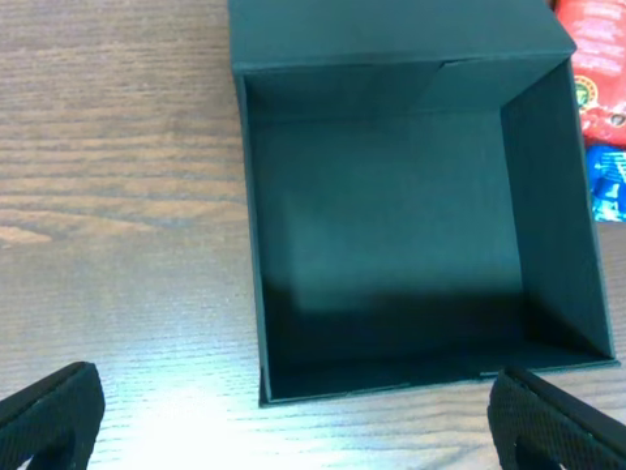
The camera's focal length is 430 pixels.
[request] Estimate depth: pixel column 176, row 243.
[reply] ~29.6 centimetres
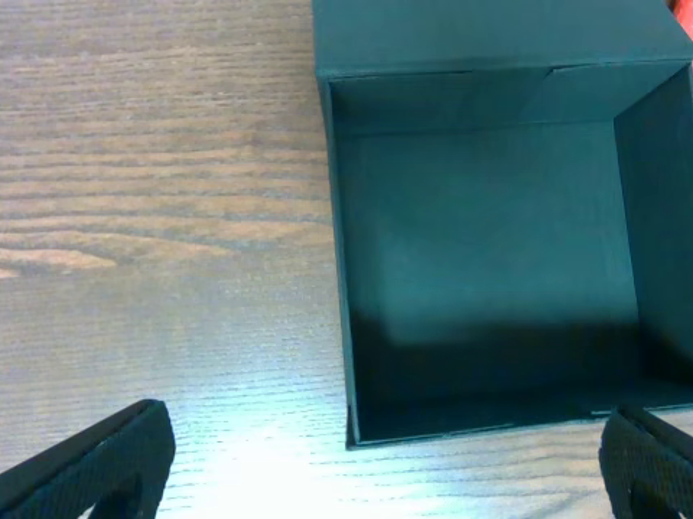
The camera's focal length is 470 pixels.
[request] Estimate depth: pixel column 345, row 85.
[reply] ~23.8 centimetres
